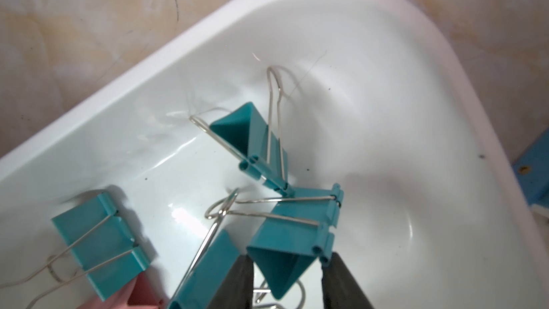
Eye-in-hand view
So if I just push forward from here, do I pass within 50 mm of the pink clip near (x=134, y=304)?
No.
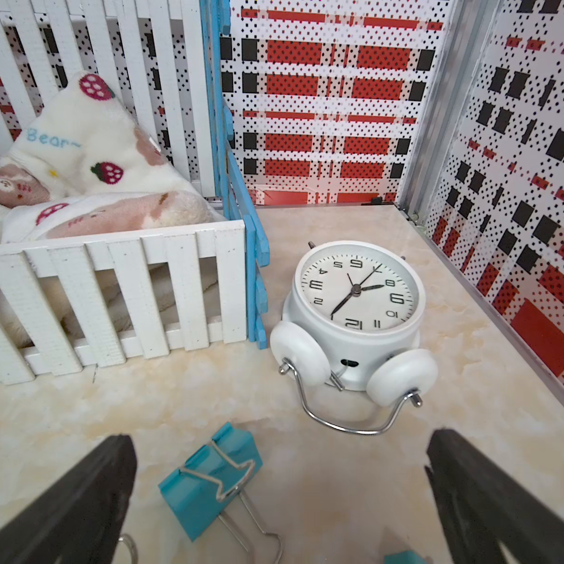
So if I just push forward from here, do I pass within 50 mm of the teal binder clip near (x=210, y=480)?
No.
